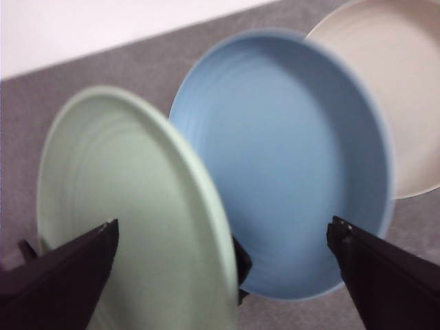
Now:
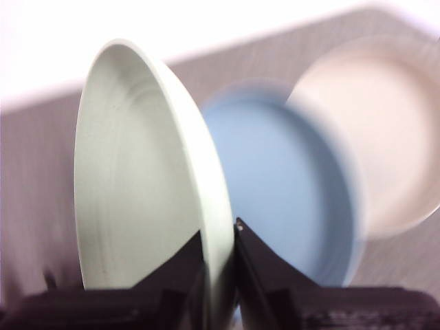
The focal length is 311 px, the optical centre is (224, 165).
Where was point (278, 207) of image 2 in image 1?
[295, 166]
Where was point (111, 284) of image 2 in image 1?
hidden
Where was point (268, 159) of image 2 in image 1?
[281, 113]
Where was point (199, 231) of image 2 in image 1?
moved
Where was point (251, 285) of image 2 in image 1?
on the gripper
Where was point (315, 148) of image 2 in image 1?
[337, 89]
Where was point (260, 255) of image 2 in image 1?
on the gripper
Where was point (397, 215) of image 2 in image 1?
[426, 174]
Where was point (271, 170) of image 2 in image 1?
[285, 125]
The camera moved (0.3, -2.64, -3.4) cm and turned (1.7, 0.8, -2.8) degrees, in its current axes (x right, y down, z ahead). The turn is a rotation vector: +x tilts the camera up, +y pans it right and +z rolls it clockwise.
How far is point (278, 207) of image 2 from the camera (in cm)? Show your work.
Same point in image 1: (295, 166)
Lens distortion: small
Corrected for the turn = (295, 166) rotated by (-1.7, -0.8, 2.8) degrees = (290, 179)
Parallax in y = 179 - 207 = -28 px
Pixels from centre = 179 - 165 = 14 px
Depth = (focal length · move down - pixels from centre · move ahead) / parallax = (311 · (-2.64) - 14 · (-3.4)) / (-28) = (-821.04 - (-47.6)) / (-28) = -773.44 / (-28) = 27.6 cm
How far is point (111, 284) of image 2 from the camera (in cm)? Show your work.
Same point in image 1: hidden, so can't triangulate
Depth by eye ≈ 22.6 cm
